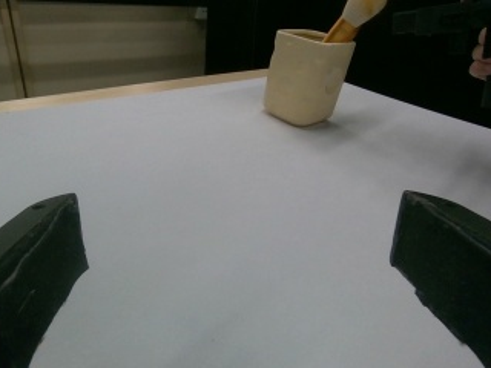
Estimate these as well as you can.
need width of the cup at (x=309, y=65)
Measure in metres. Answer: 0.10 m
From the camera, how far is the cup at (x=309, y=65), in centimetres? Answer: 40 cm
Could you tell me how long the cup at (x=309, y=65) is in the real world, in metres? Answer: 0.13 m
